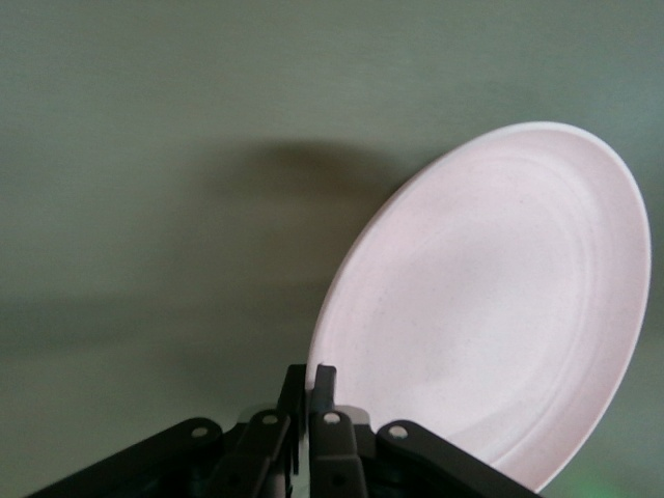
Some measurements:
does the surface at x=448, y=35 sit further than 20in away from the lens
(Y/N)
N
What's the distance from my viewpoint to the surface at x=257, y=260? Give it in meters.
0.253m
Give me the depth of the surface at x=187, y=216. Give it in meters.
0.231m
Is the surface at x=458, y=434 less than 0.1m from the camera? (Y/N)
N
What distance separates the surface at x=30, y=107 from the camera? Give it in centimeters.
19.2cm
